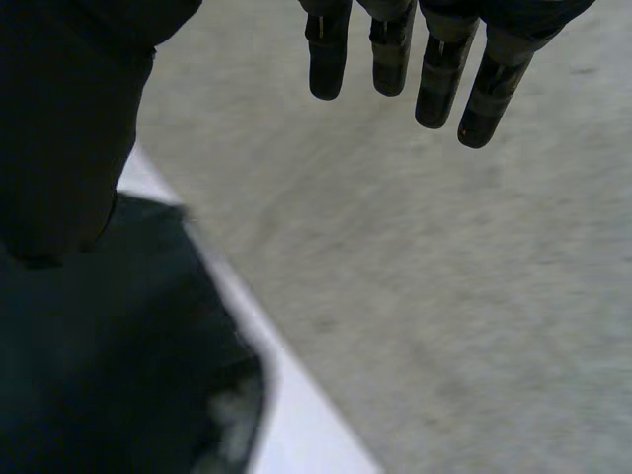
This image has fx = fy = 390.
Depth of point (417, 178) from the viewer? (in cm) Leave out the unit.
56.7

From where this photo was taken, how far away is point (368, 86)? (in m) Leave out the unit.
0.595

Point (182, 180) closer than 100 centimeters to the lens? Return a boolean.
True

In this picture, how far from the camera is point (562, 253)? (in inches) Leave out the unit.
19.9

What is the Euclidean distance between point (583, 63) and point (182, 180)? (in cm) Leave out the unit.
63.0

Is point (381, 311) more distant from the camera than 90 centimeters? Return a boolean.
False

